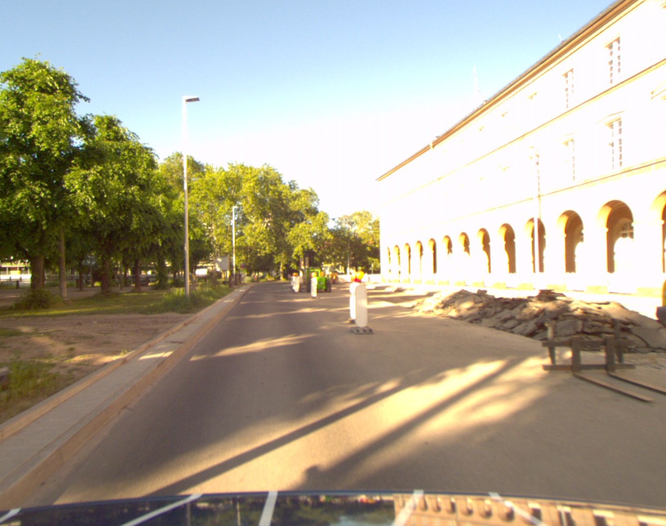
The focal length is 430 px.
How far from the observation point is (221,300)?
21.0m

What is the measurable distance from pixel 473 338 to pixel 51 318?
1343 centimetres

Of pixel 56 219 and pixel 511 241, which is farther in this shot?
pixel 511 241

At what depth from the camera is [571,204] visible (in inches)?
1016

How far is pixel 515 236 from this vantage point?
36648mm

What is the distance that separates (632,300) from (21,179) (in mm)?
25603

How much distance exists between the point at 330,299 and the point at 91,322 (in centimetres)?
1510

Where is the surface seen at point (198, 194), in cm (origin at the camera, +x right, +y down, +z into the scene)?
(-2049, -1016, 6190)

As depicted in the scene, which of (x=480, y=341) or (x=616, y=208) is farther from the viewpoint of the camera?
(x=616, y=208)

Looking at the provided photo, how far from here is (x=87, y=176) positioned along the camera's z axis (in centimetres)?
1505

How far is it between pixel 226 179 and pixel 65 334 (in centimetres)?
5469

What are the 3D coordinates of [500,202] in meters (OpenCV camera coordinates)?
(11.49, -4.21, 32.66)

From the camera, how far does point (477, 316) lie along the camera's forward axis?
46.7 ft

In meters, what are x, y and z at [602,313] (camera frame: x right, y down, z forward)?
(5.49, 1.07, 9.86)

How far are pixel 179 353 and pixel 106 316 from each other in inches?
298

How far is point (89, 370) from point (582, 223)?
1201 inches

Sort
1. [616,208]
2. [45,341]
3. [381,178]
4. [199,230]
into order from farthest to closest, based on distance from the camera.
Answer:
[381,178] → [199,230] → [616,208] → [45,341]

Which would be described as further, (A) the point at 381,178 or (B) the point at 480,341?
(A) the point at 381,178

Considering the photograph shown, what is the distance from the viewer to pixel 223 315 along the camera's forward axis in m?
15.4

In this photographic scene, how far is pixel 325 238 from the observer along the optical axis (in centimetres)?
6914

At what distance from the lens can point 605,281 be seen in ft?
79.1

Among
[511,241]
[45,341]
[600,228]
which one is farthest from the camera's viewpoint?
[511,241]

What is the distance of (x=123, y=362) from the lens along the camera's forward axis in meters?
6.79
